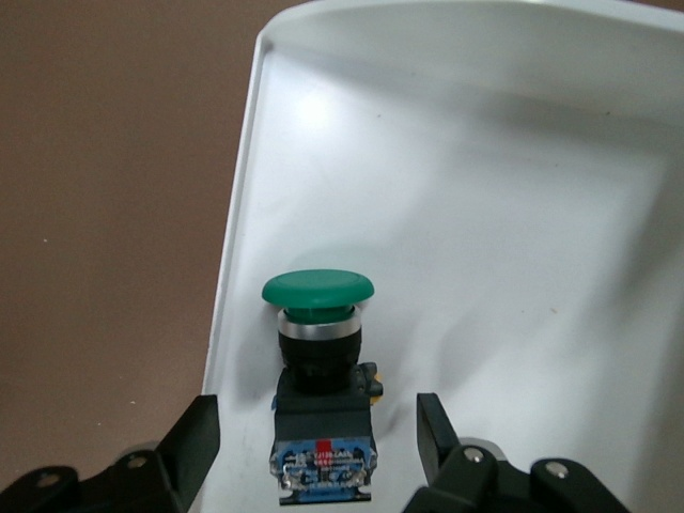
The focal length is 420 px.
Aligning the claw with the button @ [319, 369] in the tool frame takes 2mm right and 27mm up.
